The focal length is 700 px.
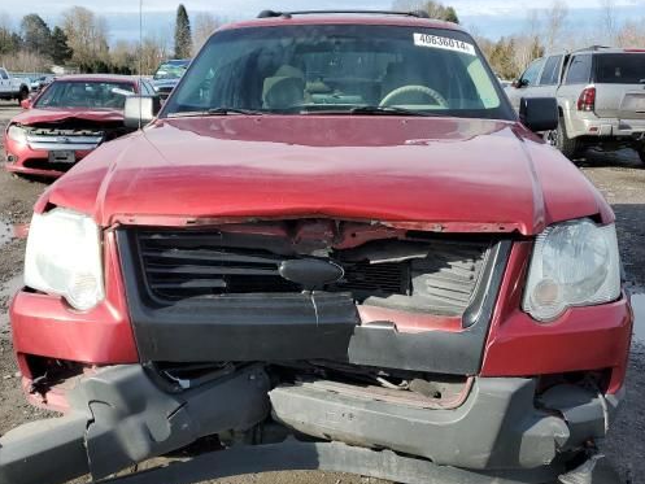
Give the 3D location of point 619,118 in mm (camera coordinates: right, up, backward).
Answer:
(4710, 1954, -11047)

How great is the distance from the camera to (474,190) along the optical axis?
6.67 ft

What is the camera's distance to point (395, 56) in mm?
3668

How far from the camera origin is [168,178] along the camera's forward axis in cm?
209

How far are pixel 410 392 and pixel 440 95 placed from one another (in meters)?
1.89

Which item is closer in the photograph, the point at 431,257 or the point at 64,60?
the point at 431,257

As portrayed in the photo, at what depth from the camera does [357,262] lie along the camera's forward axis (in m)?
2.10

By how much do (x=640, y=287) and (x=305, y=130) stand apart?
142 inches

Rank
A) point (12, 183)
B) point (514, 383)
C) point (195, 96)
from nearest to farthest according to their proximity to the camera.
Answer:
point (514, 383) → point (195, 96) → point (12, 183)

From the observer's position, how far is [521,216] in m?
1.96

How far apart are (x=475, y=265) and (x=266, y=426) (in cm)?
82

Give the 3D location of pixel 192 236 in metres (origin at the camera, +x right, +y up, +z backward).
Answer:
(-0.38, 0.02, -2.07)

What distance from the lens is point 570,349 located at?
202 centimetres

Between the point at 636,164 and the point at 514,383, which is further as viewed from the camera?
the point at 636,164

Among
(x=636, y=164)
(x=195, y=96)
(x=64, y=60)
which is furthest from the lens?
(x=64, y=60)

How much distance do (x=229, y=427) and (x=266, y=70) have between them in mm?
2118

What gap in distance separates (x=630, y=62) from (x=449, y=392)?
10844mm

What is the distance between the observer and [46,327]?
6.87 feet

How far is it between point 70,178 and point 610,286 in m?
1.76

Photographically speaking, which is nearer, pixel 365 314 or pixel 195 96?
pixel 365 314

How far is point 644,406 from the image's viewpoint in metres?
3.40

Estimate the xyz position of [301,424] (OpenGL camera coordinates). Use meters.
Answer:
(-0.06, -0.55, -2.10)

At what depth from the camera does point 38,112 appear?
9383 millimetres
